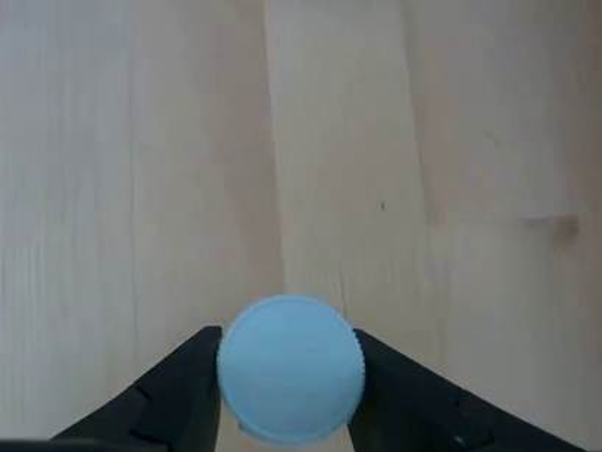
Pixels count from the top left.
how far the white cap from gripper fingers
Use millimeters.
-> 20 mm
